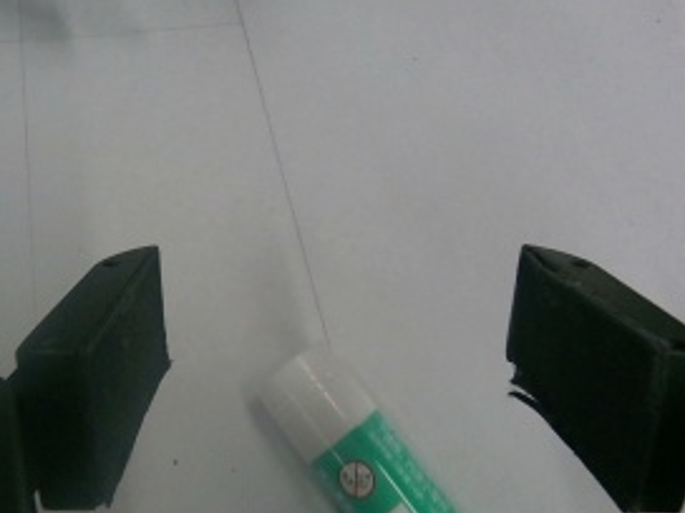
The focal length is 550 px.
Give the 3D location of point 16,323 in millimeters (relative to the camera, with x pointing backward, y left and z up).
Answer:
(-162, 102, -21)

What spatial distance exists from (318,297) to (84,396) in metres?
0.126

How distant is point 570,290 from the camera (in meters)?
0.087

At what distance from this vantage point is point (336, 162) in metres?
0.214

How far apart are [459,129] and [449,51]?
0.044 m

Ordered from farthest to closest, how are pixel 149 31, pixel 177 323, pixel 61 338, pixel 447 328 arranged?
1. pixel 149 31
2. pixel 447 328
3. pixel 177 323
4. pixel 61 338

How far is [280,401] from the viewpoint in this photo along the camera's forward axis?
153 mm

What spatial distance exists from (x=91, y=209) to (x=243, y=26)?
108 mm

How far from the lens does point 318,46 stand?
238 mm

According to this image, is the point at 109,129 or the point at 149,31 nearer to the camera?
the point at 109,129

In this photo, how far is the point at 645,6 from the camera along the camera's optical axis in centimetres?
29.8

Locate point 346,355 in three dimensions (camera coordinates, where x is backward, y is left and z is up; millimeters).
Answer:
(-183, -1, -33)

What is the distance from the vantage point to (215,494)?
0.156 m

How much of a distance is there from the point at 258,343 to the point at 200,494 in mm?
48

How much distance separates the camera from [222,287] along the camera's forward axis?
18.3 cm

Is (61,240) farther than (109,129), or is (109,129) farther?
(109,129)

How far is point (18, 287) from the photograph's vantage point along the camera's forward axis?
167mm

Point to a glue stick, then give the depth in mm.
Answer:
[373, 466], 145 mm
